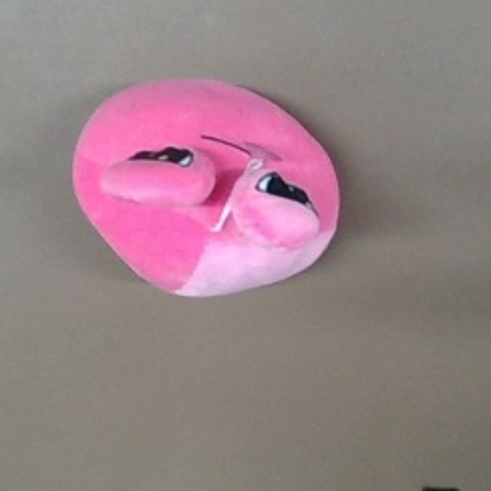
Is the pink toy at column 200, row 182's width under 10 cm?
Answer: No.
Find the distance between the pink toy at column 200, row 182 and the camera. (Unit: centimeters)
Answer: Around 43.6 cm.
